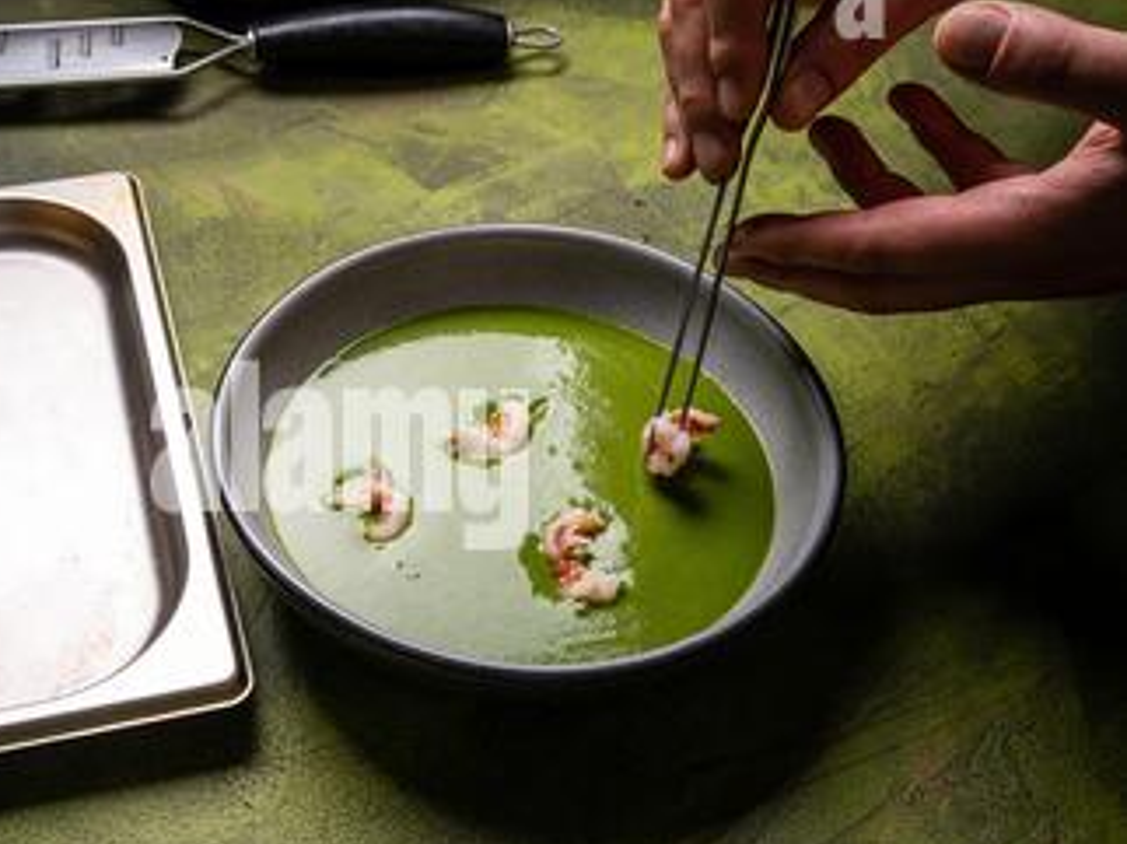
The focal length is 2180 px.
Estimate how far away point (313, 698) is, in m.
0.669
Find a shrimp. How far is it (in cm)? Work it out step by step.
Pixel: (579, 558)
Edge pixels: (565, 513), (596, 604)
Size in the image = sqrt((596 - 565)^2 + (604 - 513)^2) = 96 px
True size: about 3.0 cm
Depth = focal length * true size / size in the image = 2180 * 3.0 / 96 = 68.1 cm
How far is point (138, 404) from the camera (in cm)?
74.8
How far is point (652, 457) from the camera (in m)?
0.704
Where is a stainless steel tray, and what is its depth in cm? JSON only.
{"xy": [26, 478], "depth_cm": 72.6}
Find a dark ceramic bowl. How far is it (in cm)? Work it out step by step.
Pixel: (530, 281)
Edge pixels: (229, 365), (838, 436)
Size in the image = sqrt((838 - 229)^2 + (436 - 365)^2) = 613 px
True size: about 20.5 cm
Depth = focal length * true size / size in the image = 2180 * 20.5 / 613 = 72.9 cm
